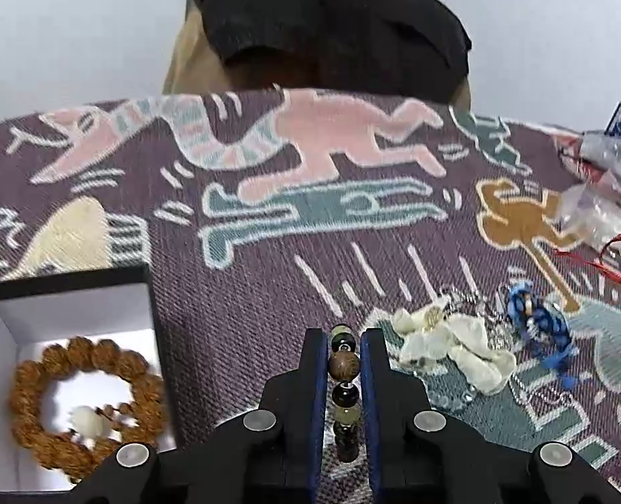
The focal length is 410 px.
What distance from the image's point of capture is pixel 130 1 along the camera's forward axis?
4.006 ft

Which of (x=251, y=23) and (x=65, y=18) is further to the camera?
(x=65, y=18)

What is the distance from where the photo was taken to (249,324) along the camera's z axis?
0.843ft

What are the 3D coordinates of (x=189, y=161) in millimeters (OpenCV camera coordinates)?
(-115, -84, 371)

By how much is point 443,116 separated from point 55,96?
157.7 cm

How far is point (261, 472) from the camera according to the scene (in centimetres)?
7.1

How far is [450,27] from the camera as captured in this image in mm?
615

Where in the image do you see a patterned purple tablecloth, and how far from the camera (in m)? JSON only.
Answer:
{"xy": [271, 198], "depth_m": 0.349}

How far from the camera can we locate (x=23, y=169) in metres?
0.32

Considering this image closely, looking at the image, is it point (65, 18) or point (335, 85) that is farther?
point (65, 18)

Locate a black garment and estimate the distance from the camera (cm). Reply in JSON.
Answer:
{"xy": [331, 24], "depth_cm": 57.8}

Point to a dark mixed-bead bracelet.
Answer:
[344, 388]

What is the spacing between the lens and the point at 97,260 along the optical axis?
0.27 m

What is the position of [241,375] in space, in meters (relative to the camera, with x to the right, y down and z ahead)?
(-0.041, 0.072, 0.232)

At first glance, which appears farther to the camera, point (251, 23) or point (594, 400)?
point (251, 23)

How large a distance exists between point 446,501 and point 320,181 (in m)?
0.34

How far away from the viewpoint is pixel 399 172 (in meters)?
0.41

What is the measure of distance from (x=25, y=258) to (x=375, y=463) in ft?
0.96

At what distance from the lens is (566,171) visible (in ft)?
1.65

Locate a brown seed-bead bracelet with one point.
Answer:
(87, 408)

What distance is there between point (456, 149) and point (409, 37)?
0.25 meters
